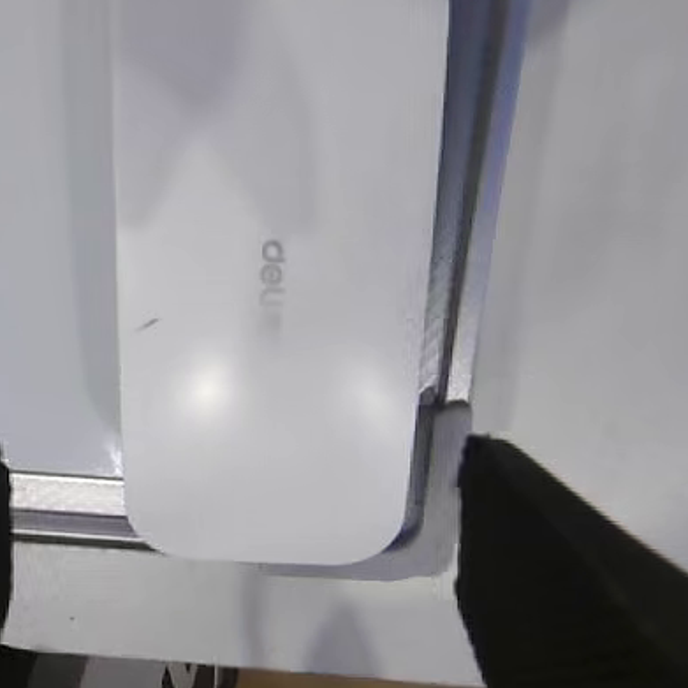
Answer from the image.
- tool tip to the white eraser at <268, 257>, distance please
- Approx. 5.8 cm.
